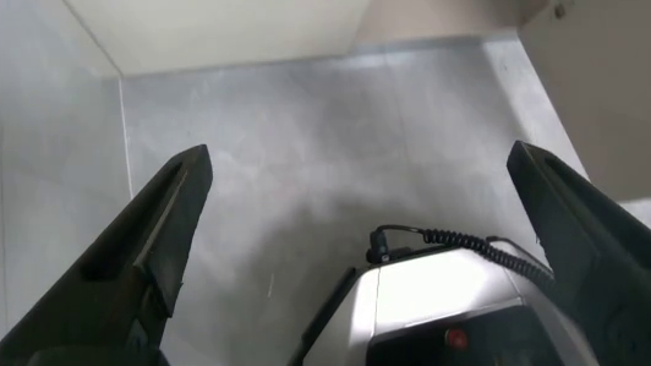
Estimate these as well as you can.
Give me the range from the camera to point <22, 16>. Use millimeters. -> around 425 millimeters
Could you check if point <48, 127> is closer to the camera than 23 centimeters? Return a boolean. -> false
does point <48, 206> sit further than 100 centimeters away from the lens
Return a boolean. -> false
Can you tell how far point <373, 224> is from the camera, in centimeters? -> around 82.2 centimeters
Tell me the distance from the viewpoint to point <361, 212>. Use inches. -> around 32.5 inches
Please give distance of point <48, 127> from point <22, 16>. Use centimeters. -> around 11.9 centimeters
